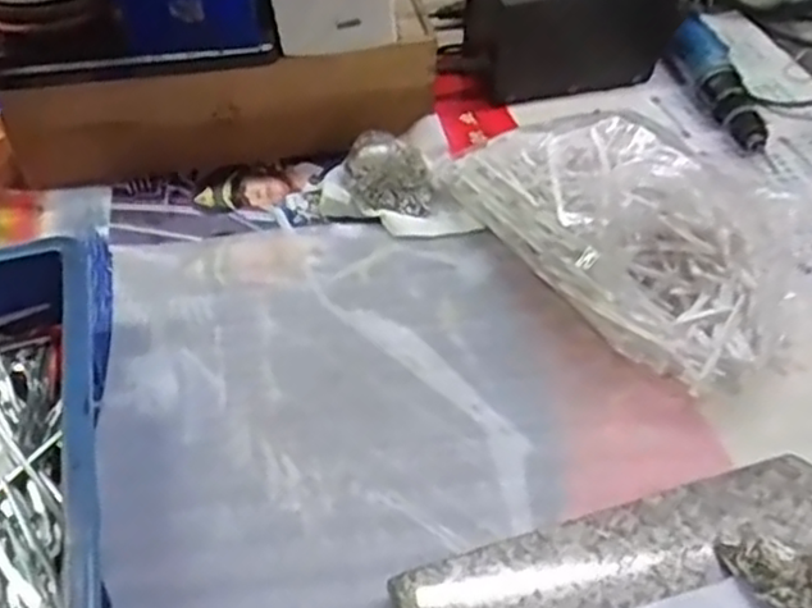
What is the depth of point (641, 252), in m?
0.502
